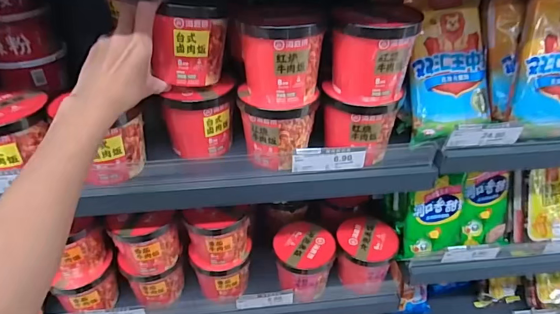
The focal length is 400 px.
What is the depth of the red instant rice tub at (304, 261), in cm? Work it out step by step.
Edge pixels: (304, 221), (304, 301)
Actual size ≈ 15.1 cm
Size in pixels = 301 - 221 = 80 px
Distance from the camera = focal length * actual size / size in pixels = 400 * 15.1 / 80 = 75.5 cm
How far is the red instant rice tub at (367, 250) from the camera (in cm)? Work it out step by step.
Edge pixels: (367, 216), (367, 293)
Actual size ≈ 14.6 cm
Size in pixels = 293 - 216 = 77 px
Distance from the camera = focal length * actual size / size in pixels = 400 * 14.6 / 77 = 75.8 cm
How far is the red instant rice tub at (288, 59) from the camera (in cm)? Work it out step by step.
Edge pixels: (285, 8), (285, 109)
Actual size ≈ 13.0 cm
Size in pixels = 109 - 8 = 101 px
Distance from the camera = focal length * actual size / size in pixels = 400 * 13.0 / 101 = 51.5 cm
